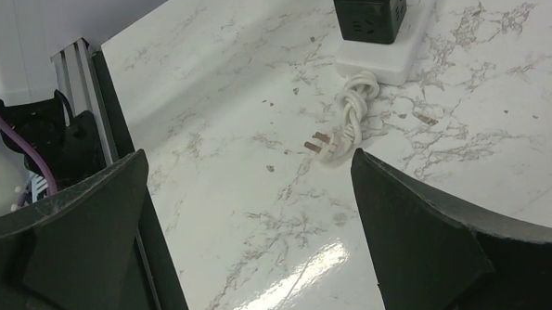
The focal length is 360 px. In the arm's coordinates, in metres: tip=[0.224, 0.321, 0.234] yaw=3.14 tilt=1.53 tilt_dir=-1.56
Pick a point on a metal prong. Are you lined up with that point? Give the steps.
Metal prong: at (322, 137)
Spot straight below the gripper: (333, 282)
Offset right in the image ~ 0.012 m, after correcting for the viewing angle (in raw pixels, the point is left of the landing spot)
Offset up in the image ~ 0.125 m
Image right, in the arm's axes = (cos(yaw), sin(yaw)) = (cos(3.14), sin(3.14)) = (-1.000, 0.002)
Image up, in the arm's axes = (-sin(yaw), cos(yaw)) = (-0.002, -1.000)
Move = offset right * image right + offset up * image up = 0.012 * (-1.000, 0.002) + 0.125 * (-0.002, -1.000) = (-0.012, -0.125) m
Goal = tip + move = (0.224, 0.321) + (-0.012, -0.125) = (0.212, 0.196) m
Distance to move = sqrt((-0.012)**2 + (-0.125)**2) = 0.126 m
Lined up (within 0.02 m)? 0.126 >= 0.02, so no
